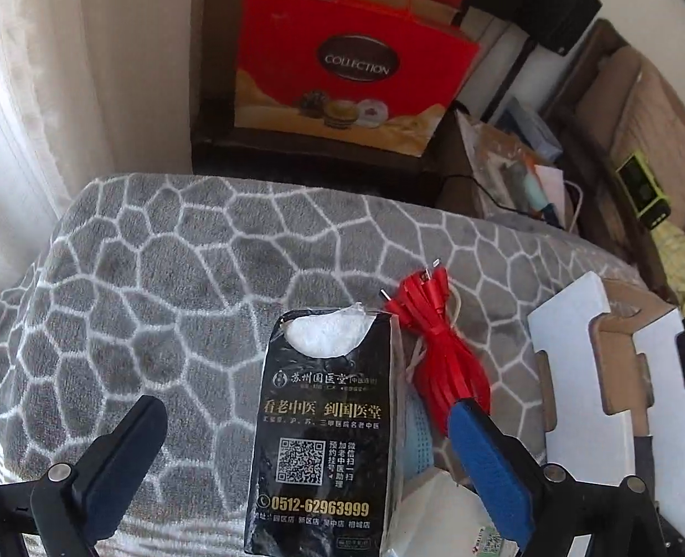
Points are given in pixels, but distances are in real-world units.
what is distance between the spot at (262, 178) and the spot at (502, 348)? The vector from the spot at (262, 178) to the spot at (502, 348) has a length of 0.455 meters.
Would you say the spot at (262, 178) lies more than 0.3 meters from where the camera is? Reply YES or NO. YES.
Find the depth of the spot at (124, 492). The z-distance from the camera to the spot at (124, 492) is 0.061 meters.
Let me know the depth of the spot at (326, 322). The spot at (326, 322) appears at a camera distance of 0.136 meters.
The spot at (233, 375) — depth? Relative to the camera, the spot at (233, 375) sits at a depth of 0.142 meters.
